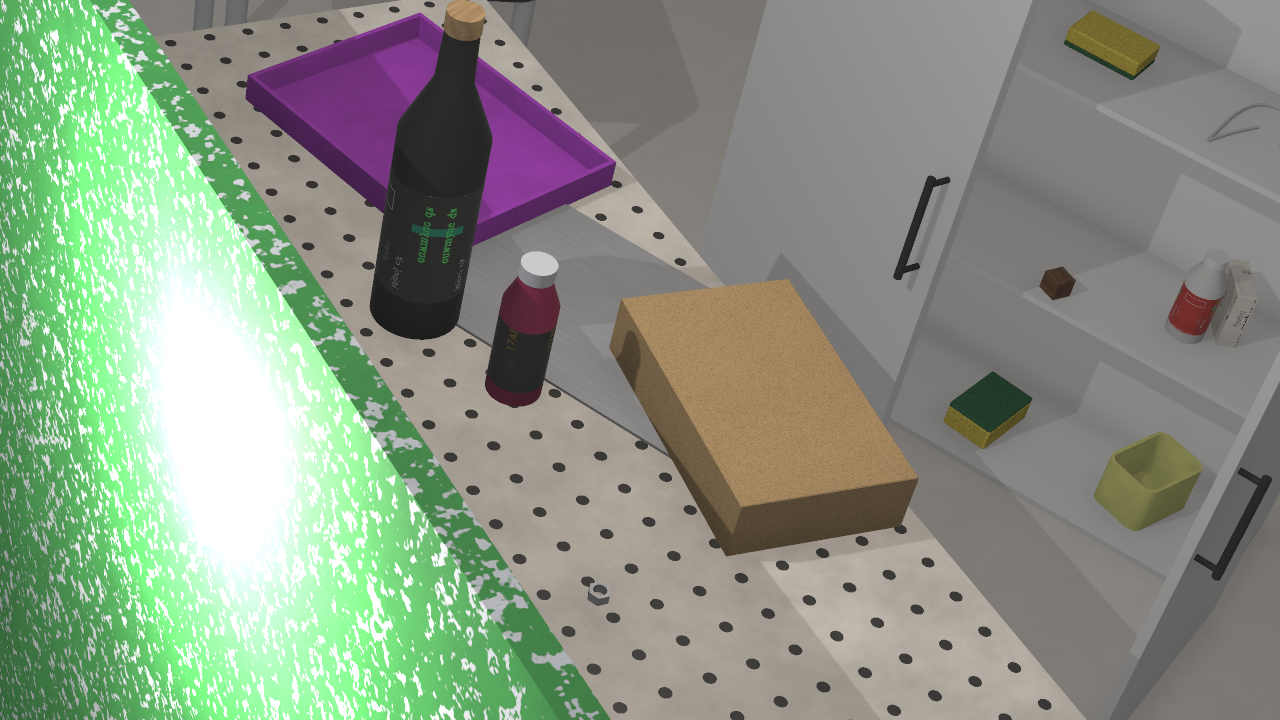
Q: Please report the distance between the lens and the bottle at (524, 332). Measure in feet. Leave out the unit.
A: 6.1
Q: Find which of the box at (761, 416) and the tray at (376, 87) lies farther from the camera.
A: tray
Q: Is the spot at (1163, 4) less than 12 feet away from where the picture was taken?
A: yes
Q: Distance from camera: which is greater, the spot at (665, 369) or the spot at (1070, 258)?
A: spot at (1070, 258)
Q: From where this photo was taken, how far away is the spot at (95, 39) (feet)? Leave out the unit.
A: 4.1
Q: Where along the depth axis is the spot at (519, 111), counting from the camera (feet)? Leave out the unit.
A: 7.2
